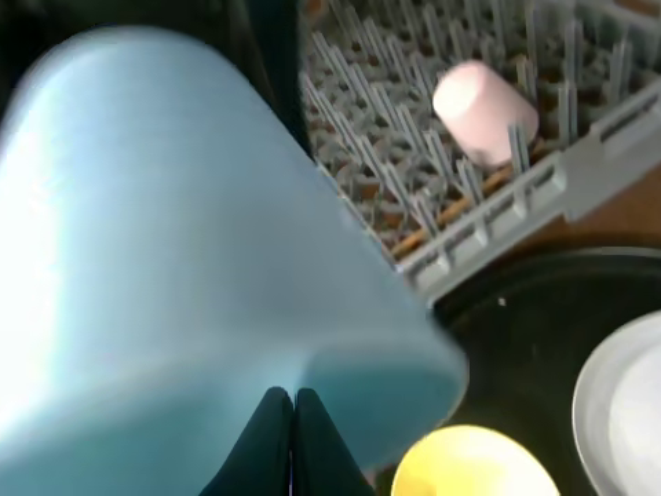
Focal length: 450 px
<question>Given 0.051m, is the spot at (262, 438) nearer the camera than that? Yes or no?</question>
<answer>no</answer>
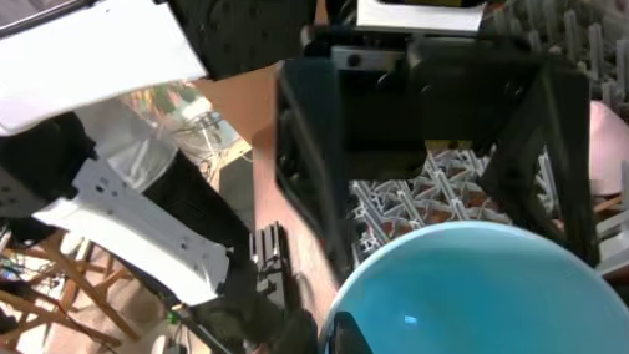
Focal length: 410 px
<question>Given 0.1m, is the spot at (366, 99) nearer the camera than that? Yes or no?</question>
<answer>no</answer>
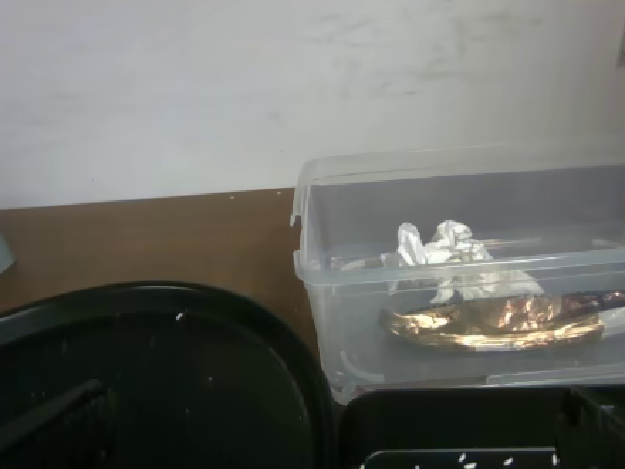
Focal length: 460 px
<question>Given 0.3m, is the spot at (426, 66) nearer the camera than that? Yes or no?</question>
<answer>no</answer>
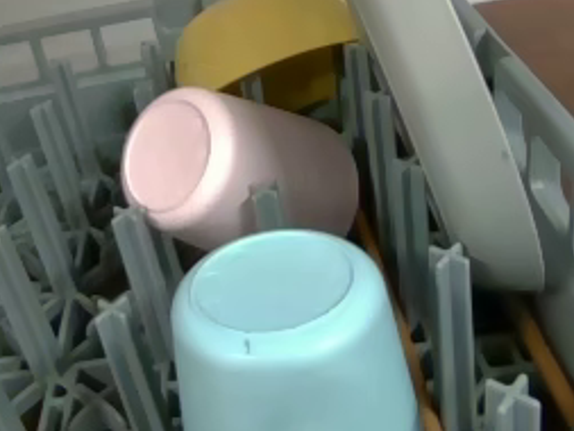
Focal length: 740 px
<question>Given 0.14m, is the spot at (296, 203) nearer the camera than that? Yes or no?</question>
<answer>no</answer>
